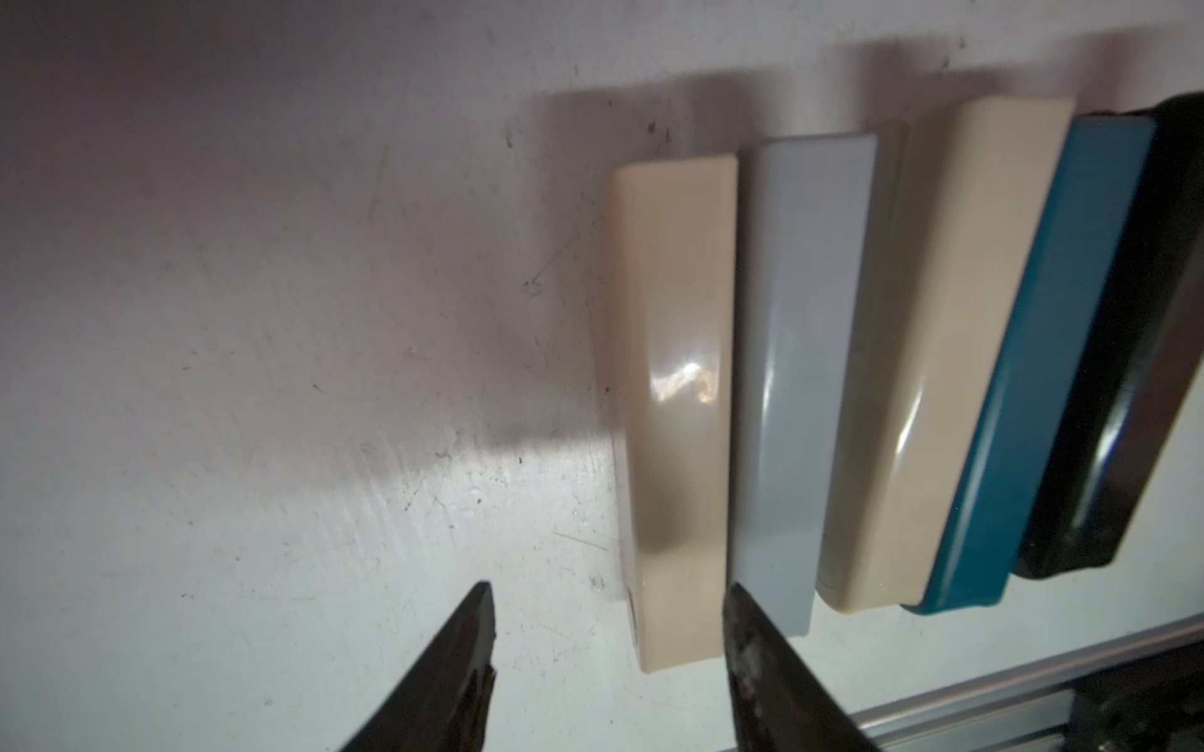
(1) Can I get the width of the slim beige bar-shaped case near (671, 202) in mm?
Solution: roughly 27 millimeters
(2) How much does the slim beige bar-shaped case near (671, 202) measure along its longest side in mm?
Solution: roughly 130 millimeters
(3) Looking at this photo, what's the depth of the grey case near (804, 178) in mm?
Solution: roughly 88 millimeters
